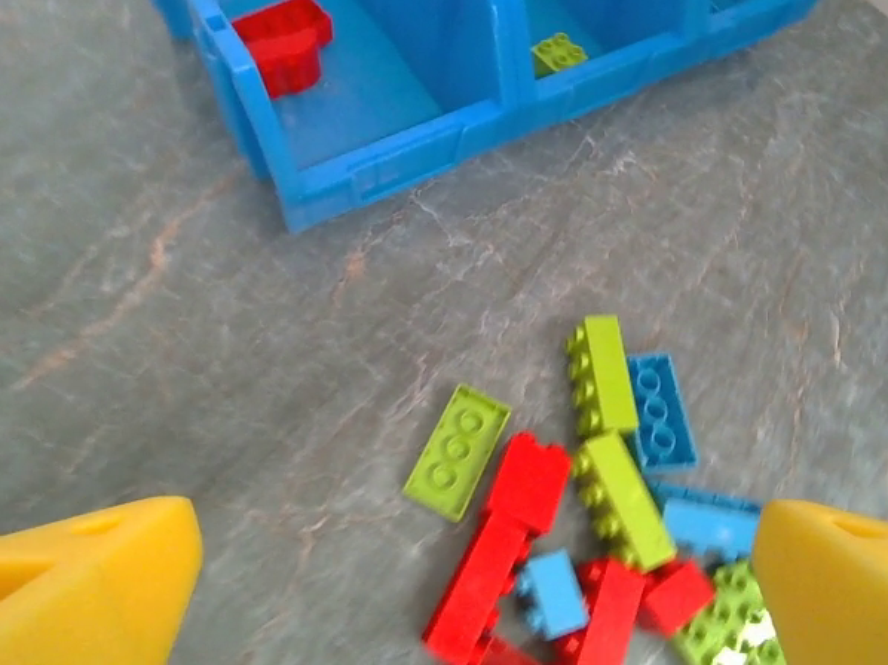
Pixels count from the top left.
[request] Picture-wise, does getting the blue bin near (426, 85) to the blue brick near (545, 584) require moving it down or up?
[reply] down
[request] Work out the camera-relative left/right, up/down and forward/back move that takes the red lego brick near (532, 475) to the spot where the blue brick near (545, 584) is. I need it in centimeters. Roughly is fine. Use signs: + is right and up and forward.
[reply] (0, -4, -2)
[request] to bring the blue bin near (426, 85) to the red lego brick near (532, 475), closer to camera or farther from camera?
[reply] closer
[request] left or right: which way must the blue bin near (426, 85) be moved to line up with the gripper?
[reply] right
